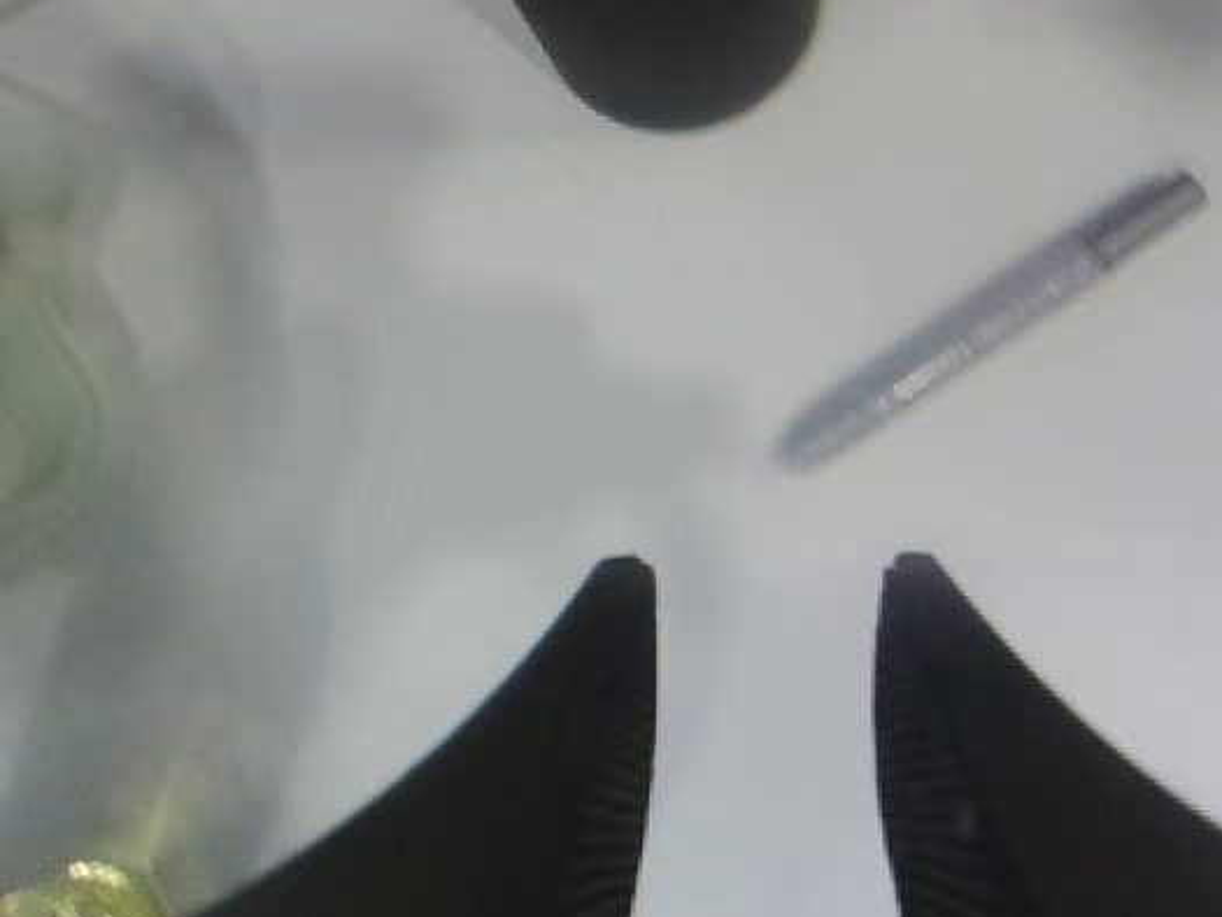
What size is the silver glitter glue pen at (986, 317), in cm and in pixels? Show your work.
Real size ≈ 13.1 cm
Opposite edges: (779, 456), (1195, 178)
Size in the image = √((1195 - 779)² + (456 - 178)²) = 500 px
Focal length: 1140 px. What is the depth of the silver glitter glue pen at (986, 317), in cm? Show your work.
Depth = focal length × real size / size in the image = 1140 × 13.1 / 500 = 29.9 cm
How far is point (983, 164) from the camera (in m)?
0.310
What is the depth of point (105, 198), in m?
0.331
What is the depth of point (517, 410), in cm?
31.0
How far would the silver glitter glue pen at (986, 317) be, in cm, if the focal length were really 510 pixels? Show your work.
Depth = focal length × real size / size in the image = 510 × 13.1 / 500 = 13.4 cm
